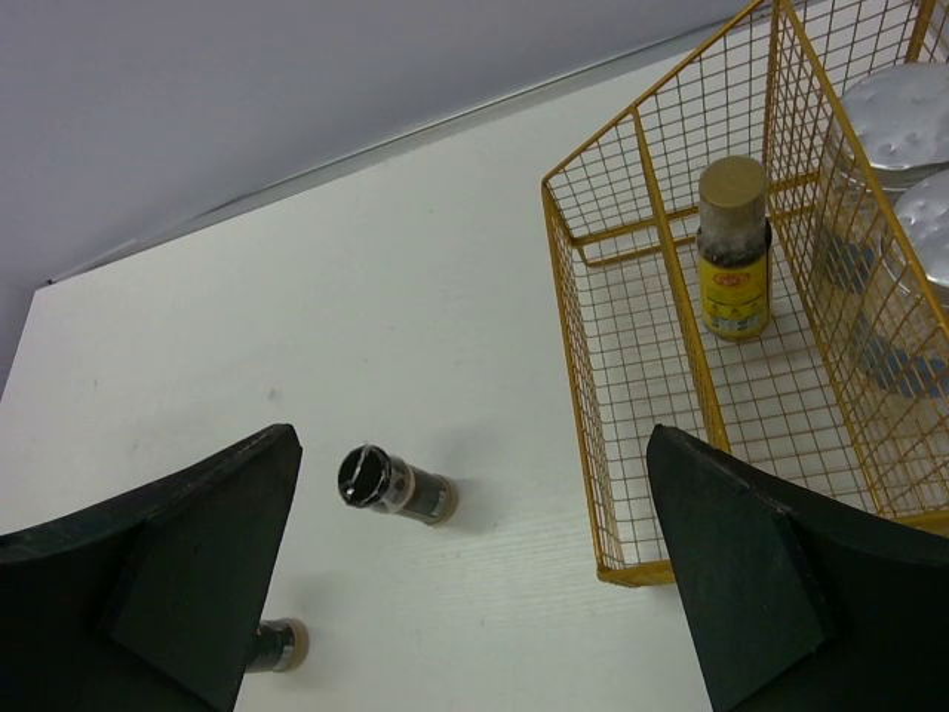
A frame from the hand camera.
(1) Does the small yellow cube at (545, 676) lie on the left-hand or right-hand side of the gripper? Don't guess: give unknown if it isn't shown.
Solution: unknown
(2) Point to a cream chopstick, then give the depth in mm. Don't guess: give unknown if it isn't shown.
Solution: unknown
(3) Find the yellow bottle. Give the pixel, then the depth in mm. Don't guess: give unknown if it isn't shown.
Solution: (734, 252), 289mm
